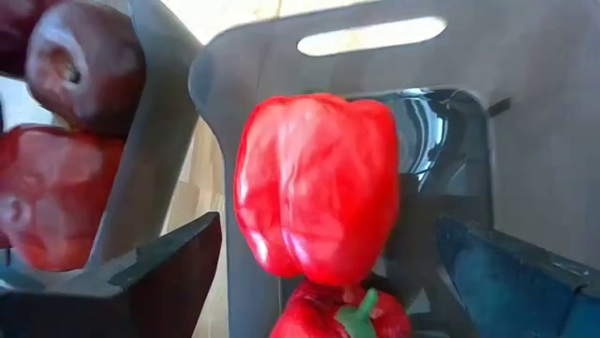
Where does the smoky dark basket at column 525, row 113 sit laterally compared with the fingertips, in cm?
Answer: right: 11.0
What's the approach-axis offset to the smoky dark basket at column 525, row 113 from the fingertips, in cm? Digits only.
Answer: 6.8
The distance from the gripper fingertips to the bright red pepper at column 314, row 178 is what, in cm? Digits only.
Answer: 1.9
